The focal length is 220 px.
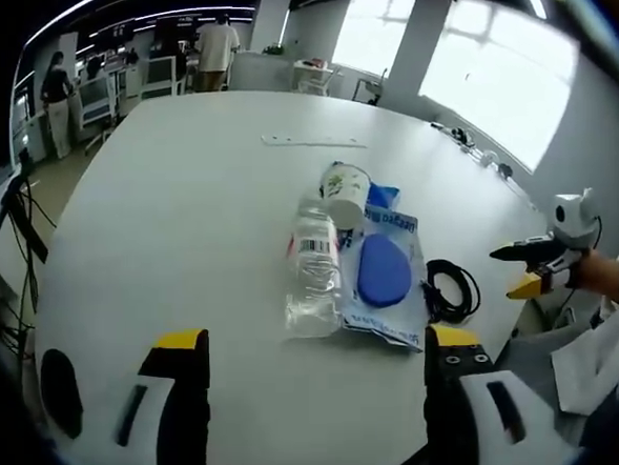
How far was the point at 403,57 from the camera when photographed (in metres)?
2.187

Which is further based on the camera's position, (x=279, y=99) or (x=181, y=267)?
(x=279, y=99)

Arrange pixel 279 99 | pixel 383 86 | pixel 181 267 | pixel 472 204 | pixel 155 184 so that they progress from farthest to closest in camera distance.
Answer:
pixel 383 86, pixel 279 99, pixel 472 204, pixel 155 184, pixel 181 267

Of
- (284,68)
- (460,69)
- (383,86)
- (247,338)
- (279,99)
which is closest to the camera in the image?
(247,338)

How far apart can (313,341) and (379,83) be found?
344.4cm

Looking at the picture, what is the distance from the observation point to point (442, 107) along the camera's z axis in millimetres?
2029

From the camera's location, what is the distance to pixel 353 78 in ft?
9.896

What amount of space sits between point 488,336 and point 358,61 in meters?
4.215

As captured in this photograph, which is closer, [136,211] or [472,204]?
[136,211]

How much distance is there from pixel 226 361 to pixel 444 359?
0.580ft

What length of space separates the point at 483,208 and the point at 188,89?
10.027 feet

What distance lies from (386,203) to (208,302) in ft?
1.002

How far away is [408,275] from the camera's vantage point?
0.267 m

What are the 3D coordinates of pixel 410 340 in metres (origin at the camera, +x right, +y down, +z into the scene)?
(0.108, 0.116, 0.201)

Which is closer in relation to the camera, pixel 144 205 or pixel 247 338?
pixel 247 338

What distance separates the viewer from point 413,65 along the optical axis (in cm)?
211.5

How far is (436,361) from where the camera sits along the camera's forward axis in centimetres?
6.8

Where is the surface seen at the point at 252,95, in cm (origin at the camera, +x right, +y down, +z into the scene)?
(-23.9, -56.7, 77.2)

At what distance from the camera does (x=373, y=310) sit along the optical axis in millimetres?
230

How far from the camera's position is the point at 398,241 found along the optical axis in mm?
309

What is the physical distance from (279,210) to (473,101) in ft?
9.119

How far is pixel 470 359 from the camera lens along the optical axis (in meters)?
0.063

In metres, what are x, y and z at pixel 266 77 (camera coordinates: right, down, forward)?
(-0.334, -1.163, 1.350)
